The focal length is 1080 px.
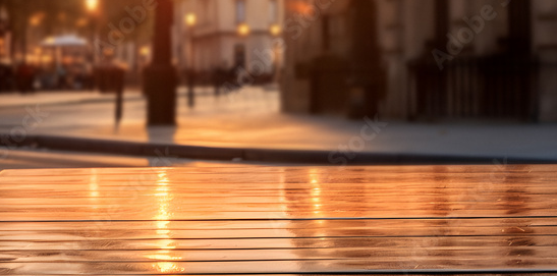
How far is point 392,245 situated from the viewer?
2647 millimetres

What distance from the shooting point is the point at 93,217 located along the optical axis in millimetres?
3099

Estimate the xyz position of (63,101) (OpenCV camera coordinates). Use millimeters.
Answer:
(-7010, -1194, 34835)

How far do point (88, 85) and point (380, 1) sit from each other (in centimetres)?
3185

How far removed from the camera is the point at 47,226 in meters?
2.93

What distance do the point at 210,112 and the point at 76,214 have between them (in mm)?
22389

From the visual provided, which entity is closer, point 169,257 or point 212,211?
point 169,257

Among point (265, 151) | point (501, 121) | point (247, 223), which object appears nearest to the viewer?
point (247, 223)

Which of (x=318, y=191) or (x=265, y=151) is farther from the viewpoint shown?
(x=265, y=151)

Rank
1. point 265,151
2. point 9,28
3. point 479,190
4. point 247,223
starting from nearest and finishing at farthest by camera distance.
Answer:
1. point 247,223
2. point 479,190
3. point 265,151
4. point 9,28

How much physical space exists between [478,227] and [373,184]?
1.07 metres

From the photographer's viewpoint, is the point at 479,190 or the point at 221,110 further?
the point at 221,110

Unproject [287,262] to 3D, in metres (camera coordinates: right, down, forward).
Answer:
(0.02, 0.28, 2.43)

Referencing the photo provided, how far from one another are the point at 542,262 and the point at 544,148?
10871 millimetres

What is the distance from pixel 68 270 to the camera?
232 cm

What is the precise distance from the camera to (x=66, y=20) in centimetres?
5967

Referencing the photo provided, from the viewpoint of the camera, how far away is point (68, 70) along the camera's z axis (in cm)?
6091

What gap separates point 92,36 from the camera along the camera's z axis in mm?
65434

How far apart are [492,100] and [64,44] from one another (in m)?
39.9

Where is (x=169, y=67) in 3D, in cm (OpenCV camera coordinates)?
(-184, -118, 1809)

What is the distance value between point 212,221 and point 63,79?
172 feet

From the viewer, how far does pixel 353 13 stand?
69.7 feet

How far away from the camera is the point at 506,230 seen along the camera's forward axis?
2.88 m
